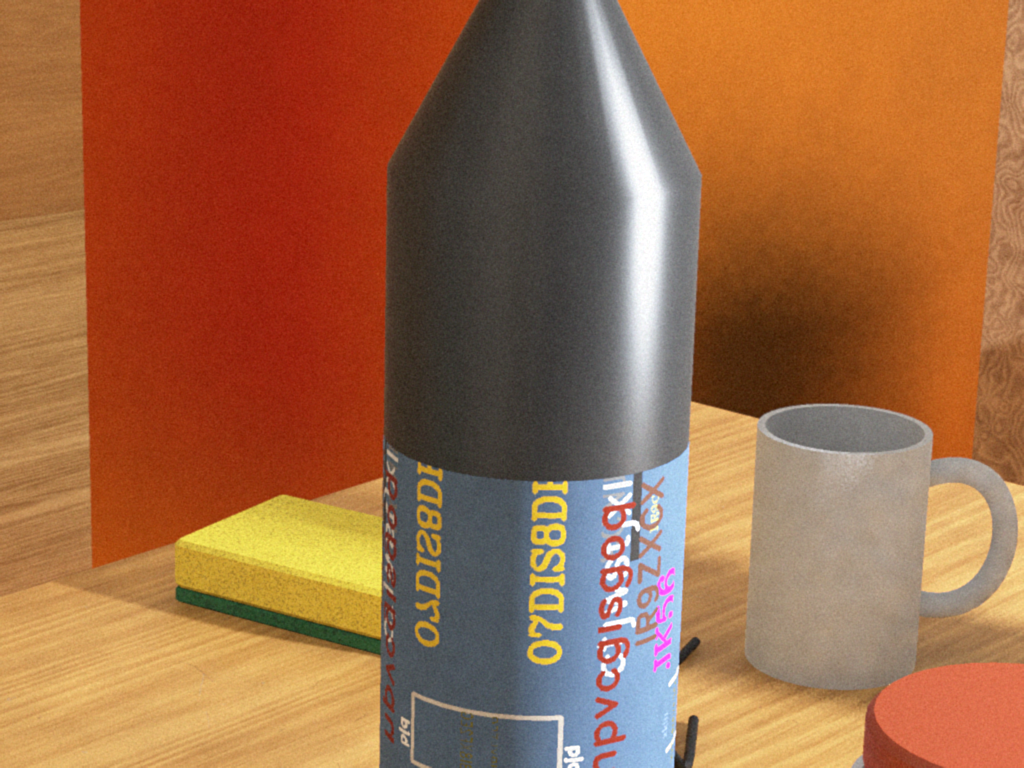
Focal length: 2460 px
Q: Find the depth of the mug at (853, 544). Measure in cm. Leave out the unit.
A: 91.5
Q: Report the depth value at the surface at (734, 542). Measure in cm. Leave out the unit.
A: 108.9
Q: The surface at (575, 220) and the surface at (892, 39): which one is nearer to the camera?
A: surface at (575, 220)
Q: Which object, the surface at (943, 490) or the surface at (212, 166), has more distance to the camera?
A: surface at (212, 166)
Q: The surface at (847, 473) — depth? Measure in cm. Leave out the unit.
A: 90.8
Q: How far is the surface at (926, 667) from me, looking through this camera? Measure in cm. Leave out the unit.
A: 95.5
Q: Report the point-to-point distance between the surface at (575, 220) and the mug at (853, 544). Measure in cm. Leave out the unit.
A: 30.6
